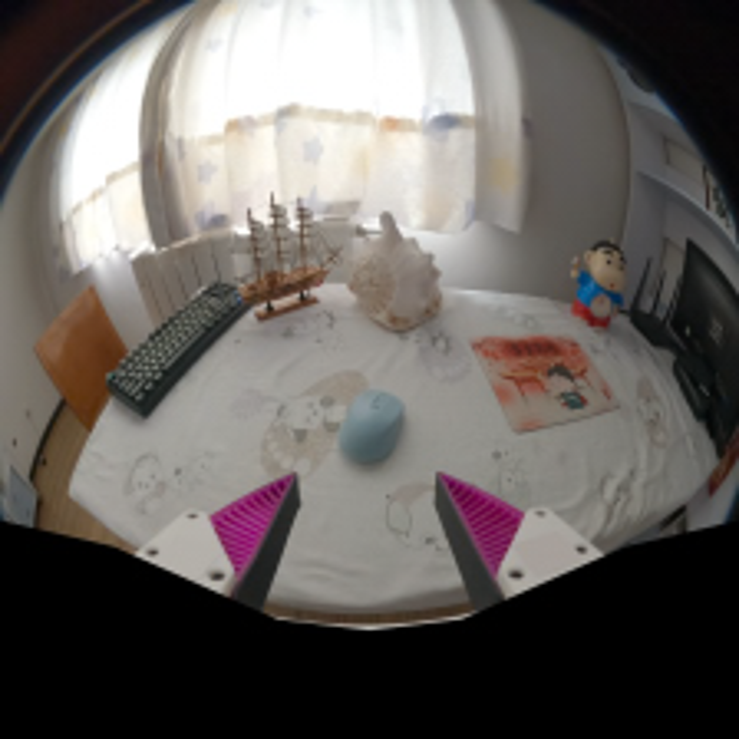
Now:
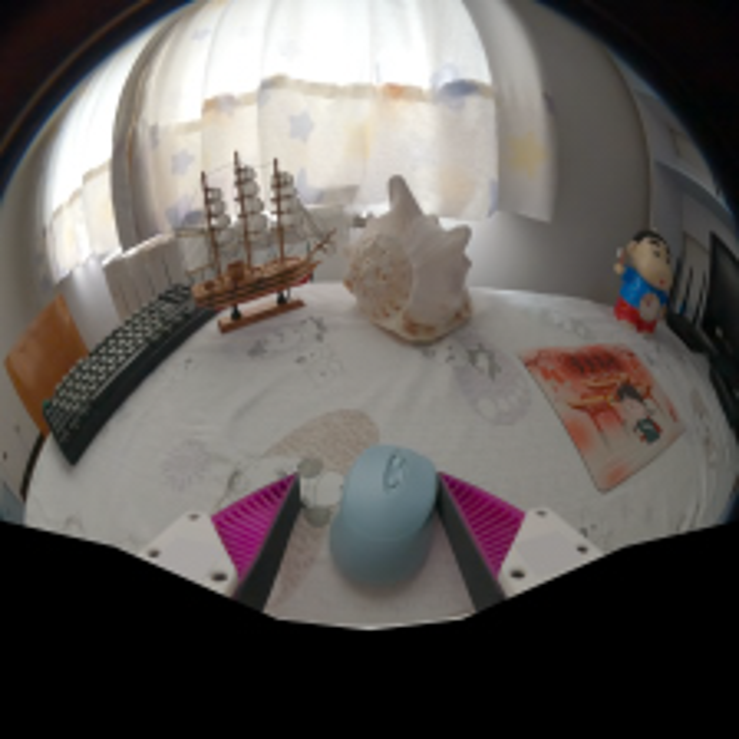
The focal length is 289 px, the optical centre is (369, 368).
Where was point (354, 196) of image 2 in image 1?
[356, 209]
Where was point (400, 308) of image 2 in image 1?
[386, 306]
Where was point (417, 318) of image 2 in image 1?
[397, 313]
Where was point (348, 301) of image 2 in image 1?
[350, 300]
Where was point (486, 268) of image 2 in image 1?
[462, 271]
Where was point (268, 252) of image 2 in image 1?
[294, 264]
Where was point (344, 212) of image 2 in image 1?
[348, 224]
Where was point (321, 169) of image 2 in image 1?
[329, 187]
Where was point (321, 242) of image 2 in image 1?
[332, 256]
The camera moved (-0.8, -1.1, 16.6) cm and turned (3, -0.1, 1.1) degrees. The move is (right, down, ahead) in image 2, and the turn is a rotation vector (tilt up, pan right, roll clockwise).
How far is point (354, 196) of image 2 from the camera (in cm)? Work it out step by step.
In image 1: (356, 209)
Lens distortion: too large to triangulate
Depth ~ 56.4 cm
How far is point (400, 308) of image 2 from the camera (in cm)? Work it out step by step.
In image 1: (386, 306)
Lens distortion: small
Corrected for the turn = (386, 306) rotated by (-3, 0.1, -1.1) degrees = (385, 321)
Parallax in x = 385 - 400 = -15 px
Pixels from centre = 385 - 369 = 16 px
Depth = (focal length * move right - pixels from centre * move ahead) / parallax = (289 * (-0.8) - 16 * 16.6) / (-15) = (-231.2 - 265.6) / (-15) = -496.8 / (-15) = 33.1 cm
